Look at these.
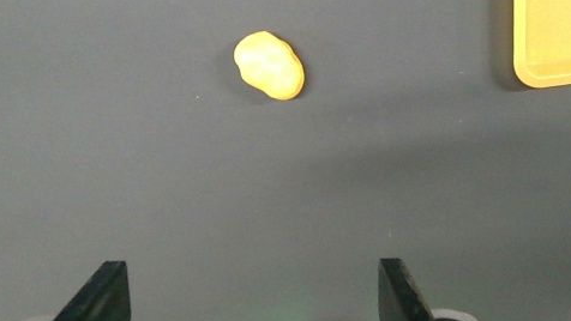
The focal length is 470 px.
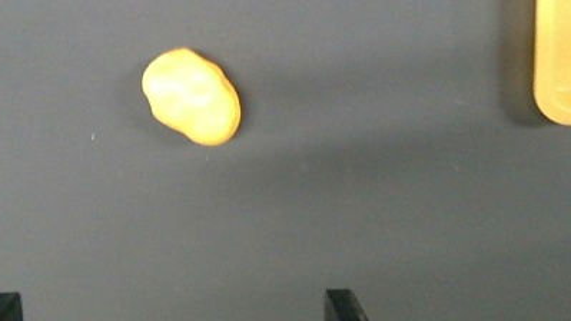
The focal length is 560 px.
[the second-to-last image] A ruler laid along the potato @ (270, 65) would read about 94 mm.
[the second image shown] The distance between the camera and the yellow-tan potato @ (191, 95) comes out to 465 mm.
